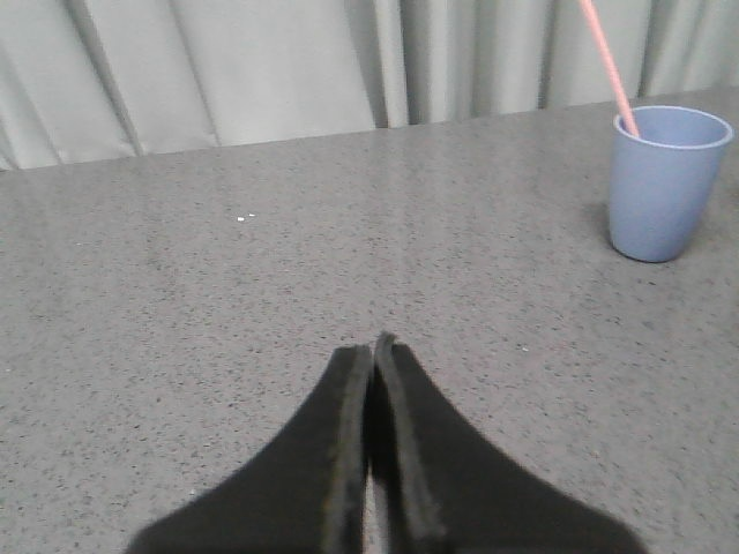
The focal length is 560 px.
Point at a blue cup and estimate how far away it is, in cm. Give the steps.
Position in the image: (663, 170)
Edges: (663, 261), (675, 107)
Size in pixels = √((675 - 663)² + (261 - 107)²) = 154 px
Actual size ≈ 12.1 cm
Distance = focal length · actual size / size in pixels = 560 · 12.1 / 154 = 44.0 cm
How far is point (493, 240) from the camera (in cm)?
49.7
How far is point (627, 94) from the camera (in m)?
0.749
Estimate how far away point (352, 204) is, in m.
0.562
